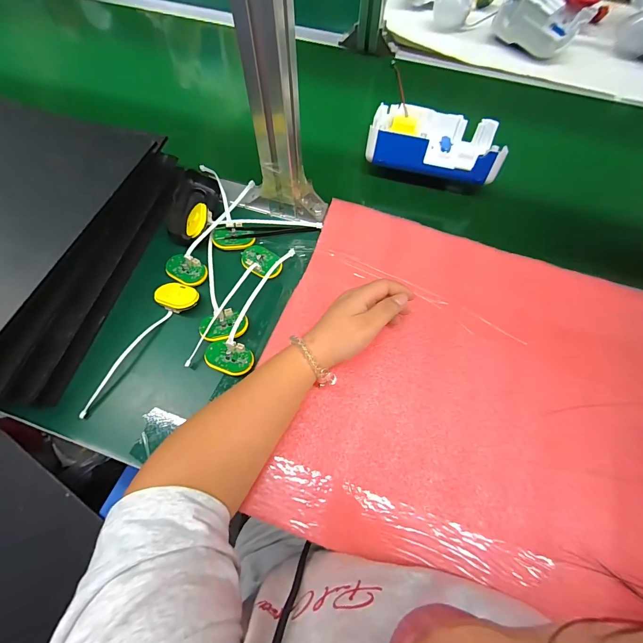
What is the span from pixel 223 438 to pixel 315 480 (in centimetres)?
10.1

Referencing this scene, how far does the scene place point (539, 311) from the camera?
38.7 centimetres

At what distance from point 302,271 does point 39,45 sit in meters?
1.790

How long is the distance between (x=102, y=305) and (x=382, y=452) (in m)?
0.362

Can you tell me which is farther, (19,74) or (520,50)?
(19,74)

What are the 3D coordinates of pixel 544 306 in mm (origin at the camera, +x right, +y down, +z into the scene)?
(264, -18, 389)

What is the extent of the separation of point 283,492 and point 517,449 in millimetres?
238

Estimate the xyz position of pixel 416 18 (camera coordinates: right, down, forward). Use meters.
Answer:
(0.213, -0.678, 0.733)

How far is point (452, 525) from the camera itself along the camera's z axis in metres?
0.302

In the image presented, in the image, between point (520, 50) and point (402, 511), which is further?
point (520, 50)

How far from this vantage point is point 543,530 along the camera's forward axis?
0.302 metres

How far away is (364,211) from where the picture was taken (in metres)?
0.462

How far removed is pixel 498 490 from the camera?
1.035ft

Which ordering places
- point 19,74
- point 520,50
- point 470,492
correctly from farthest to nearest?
point 19,74, point 520,50, point 470,492

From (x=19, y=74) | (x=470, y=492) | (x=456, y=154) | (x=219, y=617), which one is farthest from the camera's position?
(x=19, y=74)

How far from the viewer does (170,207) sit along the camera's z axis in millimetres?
447

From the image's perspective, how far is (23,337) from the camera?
0.318 meters

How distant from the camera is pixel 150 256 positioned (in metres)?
0.436

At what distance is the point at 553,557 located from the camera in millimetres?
292

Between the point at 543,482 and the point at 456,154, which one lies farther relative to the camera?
the point at 456,154

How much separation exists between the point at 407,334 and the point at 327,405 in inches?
4.87

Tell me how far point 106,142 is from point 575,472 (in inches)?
40.63

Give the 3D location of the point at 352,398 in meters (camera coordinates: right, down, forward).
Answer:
(0.034, 0.082, 0.351)
